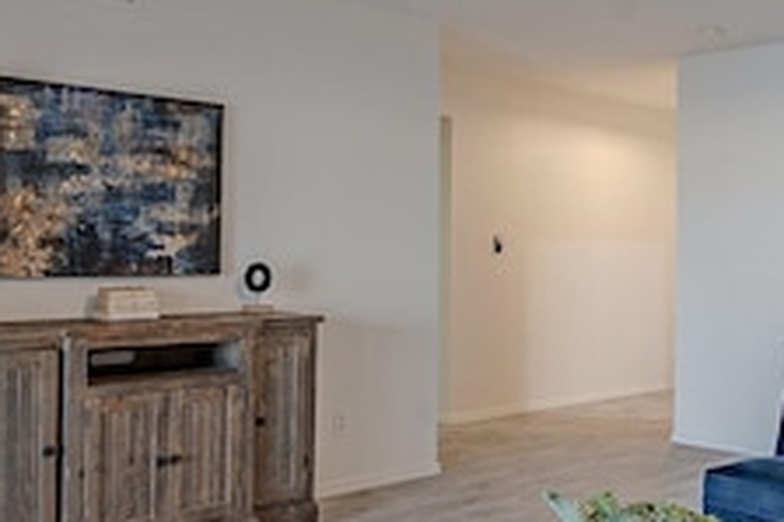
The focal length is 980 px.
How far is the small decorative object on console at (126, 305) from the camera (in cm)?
421.1
